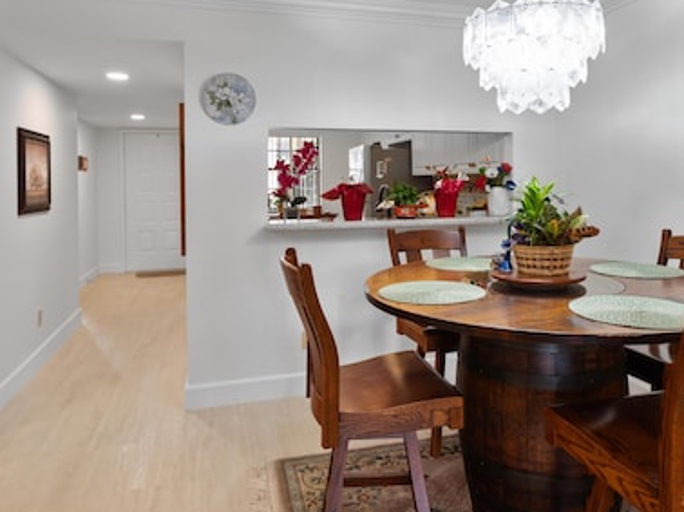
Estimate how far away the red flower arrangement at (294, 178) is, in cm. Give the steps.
Opposite edges: (304, 141), (283, 214)
True size ≈ 43.9 cm
Apparent size = √((304 - 283)² + (214 - 141)²) = 76 px
Focal length ≈ 550 px
Depth = focal length · true size / apparent size = 550 · 43.9 / 76 = 317.7 cm
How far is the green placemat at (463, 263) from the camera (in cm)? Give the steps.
Opposite edges: (425, 262), (492, 265)
True size ≈ 29.3 cm
Apparent size = √((492 - 425)² + (265 - 262)²) = 67 px
Depth = focal length · true size / apparent size = 550 · 29.3 / 67 = 240.5 cm
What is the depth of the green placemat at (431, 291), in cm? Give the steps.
Opposite edges: (377, 292), (486, 292)
True size ≈ 37.1 cm
Apparent size = 486 - 377 = 109 px
Depth = focal length · true size / apparent size = 550 · 37.1 / 109 = 187.2 cm
